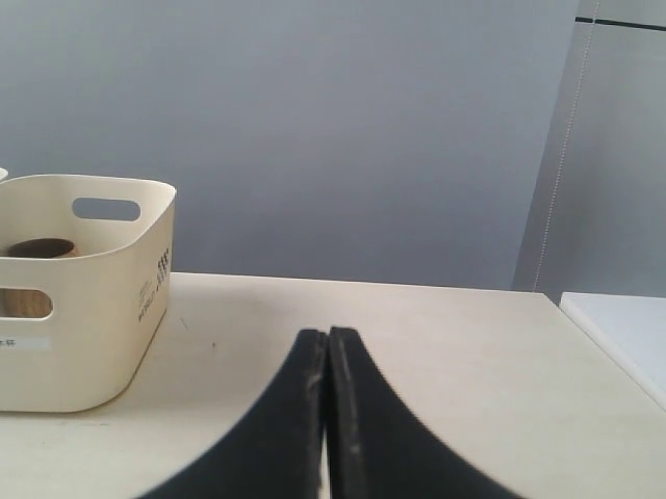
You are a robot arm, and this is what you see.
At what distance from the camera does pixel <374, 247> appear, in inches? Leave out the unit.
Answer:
39.3
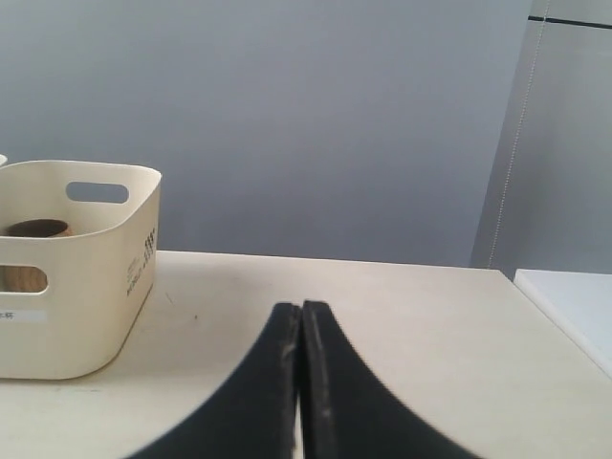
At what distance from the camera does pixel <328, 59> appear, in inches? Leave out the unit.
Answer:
34.5
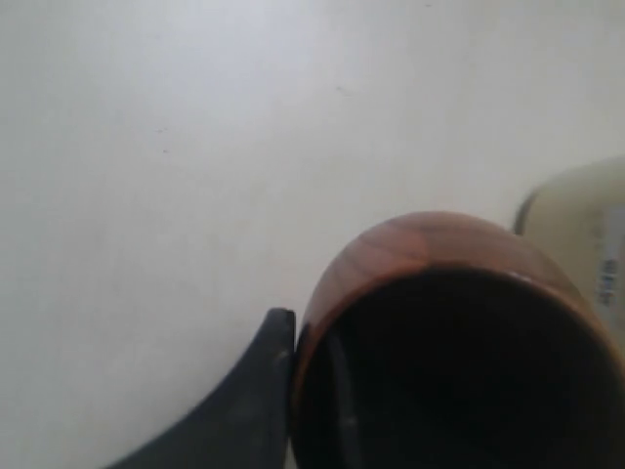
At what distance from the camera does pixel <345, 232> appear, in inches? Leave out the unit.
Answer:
9.1
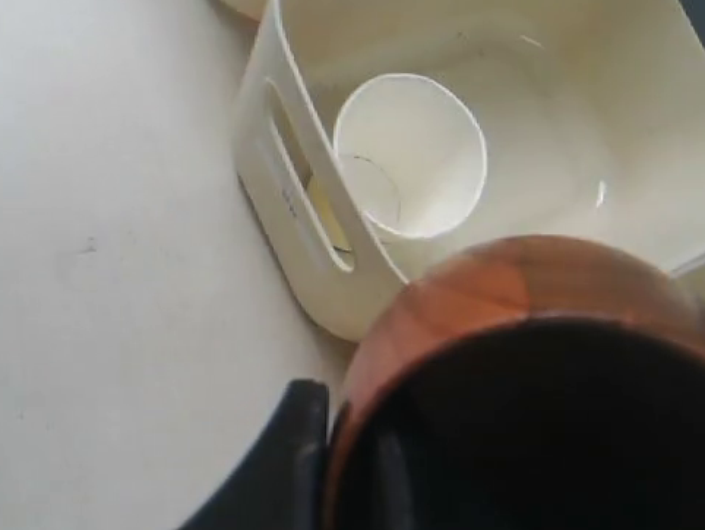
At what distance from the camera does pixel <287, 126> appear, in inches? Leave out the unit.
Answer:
10.9
